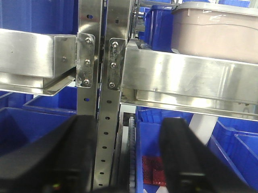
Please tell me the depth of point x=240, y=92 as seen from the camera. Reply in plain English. Roughly 34.9cm.
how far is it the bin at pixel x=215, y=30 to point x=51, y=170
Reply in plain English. About 50.8cm apart.
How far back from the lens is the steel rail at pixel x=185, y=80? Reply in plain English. I'd estimate 34.1cm.
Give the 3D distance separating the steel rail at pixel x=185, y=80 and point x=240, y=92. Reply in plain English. 9.9cm or so.
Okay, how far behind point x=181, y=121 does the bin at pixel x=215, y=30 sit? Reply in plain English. Depth difference is 37.2cm.
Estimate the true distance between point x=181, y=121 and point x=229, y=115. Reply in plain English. Looks like 30.8cm.
